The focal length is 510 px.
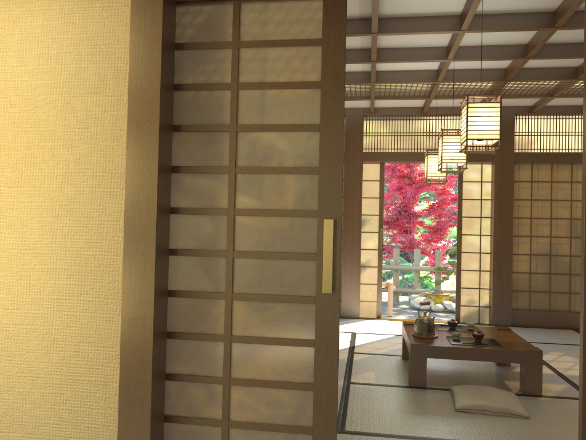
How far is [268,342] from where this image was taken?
84.1 inches

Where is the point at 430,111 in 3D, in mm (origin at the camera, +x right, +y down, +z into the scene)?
(1912, -1513, 7080)

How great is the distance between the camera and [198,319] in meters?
2.19

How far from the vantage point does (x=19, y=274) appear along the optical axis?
2.18m

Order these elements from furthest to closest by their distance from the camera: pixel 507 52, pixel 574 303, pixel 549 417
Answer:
pixel 574 303
pixel 507 52
pixel 549 417

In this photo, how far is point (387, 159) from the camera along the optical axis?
7.15 m

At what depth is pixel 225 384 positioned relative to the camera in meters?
2.16

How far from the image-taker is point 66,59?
2166 millimetres

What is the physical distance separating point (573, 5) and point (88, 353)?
3.89m

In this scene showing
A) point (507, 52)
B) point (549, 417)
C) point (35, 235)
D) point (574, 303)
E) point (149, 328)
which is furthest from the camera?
point (574, 303)

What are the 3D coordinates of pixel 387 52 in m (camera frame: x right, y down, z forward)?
(0.92, -1.63, 4.96)

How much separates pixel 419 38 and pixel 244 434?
3.87 metres

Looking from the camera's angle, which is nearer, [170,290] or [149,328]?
[149,328]

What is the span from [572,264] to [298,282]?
603cm

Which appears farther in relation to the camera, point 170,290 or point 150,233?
point 170,290

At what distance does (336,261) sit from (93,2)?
4.92ft

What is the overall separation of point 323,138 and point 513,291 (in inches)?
227

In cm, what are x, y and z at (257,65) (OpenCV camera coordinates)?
(-15, -66, 217)

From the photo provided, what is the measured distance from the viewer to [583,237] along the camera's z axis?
77.5 inches

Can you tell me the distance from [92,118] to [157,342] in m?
0.97

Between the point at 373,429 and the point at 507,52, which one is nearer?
the point at 373,429

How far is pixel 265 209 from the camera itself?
7.06 feet

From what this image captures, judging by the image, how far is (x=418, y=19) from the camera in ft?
13.8
